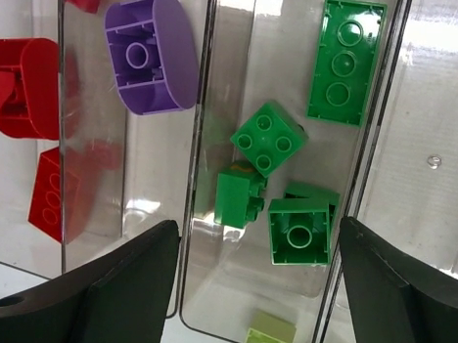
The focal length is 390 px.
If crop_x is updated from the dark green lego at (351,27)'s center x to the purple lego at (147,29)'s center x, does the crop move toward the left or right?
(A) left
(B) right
(A) left
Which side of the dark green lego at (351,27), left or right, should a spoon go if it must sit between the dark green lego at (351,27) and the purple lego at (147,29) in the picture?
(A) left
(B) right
(A) left
